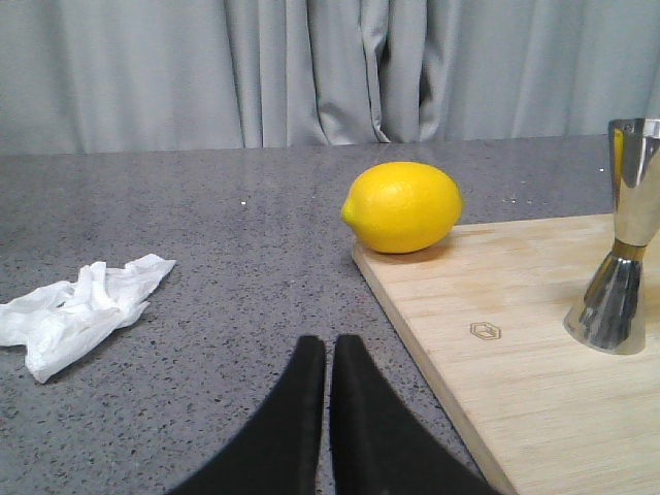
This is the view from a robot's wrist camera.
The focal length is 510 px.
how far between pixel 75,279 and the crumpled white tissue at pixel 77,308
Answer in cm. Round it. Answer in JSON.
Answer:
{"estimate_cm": 8}
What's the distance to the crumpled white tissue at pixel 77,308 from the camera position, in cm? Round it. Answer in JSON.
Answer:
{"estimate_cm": 29}
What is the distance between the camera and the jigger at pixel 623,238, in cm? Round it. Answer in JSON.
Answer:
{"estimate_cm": 26}
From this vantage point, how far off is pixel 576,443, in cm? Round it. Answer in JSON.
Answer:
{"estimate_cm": 21}
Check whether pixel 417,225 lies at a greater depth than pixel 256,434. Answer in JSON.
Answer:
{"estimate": true}
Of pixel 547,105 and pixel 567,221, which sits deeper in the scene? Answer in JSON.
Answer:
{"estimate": "pixel 547,105"}
